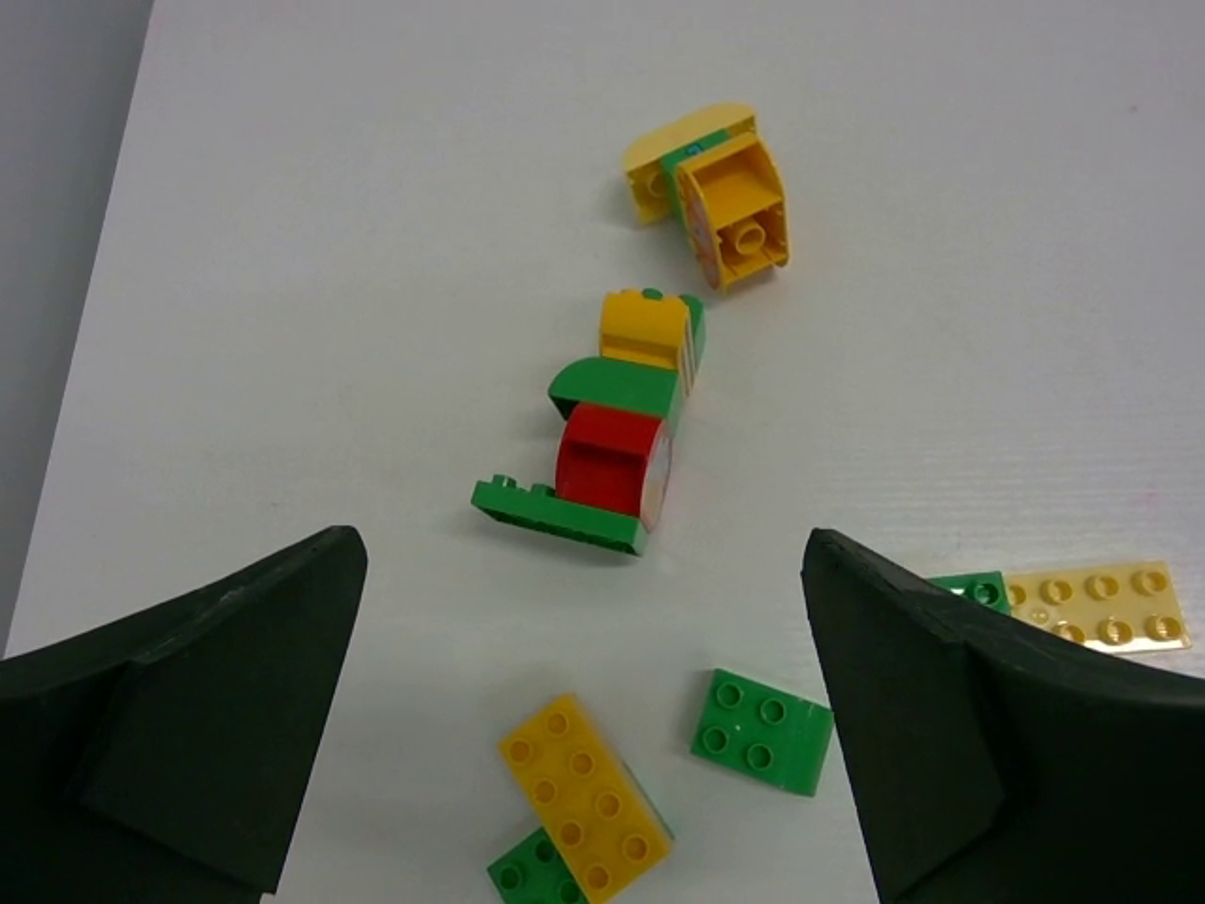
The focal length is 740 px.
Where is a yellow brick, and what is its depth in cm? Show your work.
Position in the image: (586, 793)
Edge pixels: (542, 826), (628, 769)
Size in pixels = √((628 - 542)² + (826 - 769)²) = 103 px
Actual size ≈ 3.5 cm
Depth = focal length · actual size / size in pixels = 740 · 3.5 / 103 = 25.1 cm
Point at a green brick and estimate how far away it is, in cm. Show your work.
Position in the image: (757, 724)
Edge pixels: (700, 711), (825, 755)
Size in pixels = √((825 - 700)² + (755 - 711)²) = 133 px
Actual size ≈ 4.7 cm
Depth = focal length · actual size / size in pixels = 740 · 4.7 / 133 = 26.2 cm
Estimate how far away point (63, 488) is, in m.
0.356
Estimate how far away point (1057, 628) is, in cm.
26.1
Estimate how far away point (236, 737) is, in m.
0.101
